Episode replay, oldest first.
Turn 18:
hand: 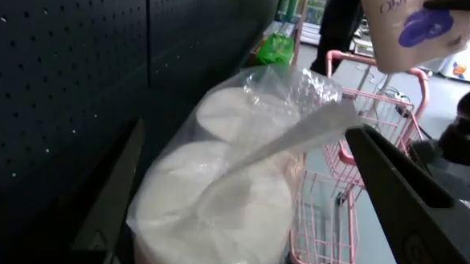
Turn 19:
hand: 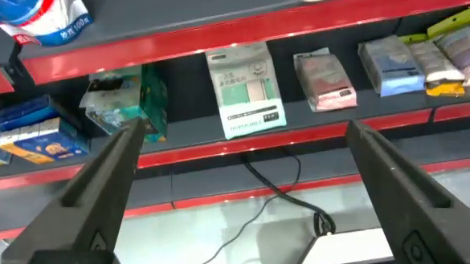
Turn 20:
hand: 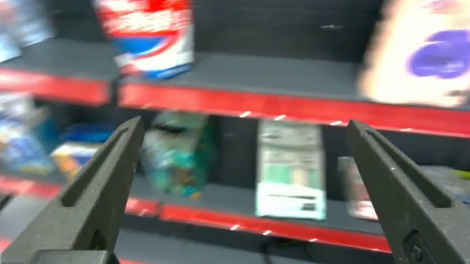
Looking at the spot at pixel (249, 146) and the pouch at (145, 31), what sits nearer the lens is the pouch at (145, 31).
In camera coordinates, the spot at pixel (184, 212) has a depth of 714 millimetres.
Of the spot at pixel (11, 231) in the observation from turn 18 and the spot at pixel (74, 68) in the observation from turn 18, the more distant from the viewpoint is the spot at pixel (74, 68) in the observation from turn 18.
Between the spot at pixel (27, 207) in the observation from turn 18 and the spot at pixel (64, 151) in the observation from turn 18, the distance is 86 millimetres.
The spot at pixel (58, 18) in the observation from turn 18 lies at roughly 304 millimetres from the camera.
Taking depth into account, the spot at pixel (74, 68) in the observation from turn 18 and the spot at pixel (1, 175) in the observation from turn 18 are 154 millimetres apart.
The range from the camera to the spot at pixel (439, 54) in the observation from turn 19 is 768 millimetres.
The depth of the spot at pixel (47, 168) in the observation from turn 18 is 324 millimetres.
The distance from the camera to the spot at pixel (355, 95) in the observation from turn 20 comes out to 442 millimetres.
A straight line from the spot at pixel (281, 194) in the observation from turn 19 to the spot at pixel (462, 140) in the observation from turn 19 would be 773 millimetres long.
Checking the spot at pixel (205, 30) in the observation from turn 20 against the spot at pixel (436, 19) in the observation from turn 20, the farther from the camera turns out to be the spot at pixel (205, 30) in the observation from turn 20.
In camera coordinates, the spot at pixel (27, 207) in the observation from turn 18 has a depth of 285 millimetres.
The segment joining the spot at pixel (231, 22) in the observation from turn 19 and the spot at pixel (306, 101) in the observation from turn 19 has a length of 437 millimetres.
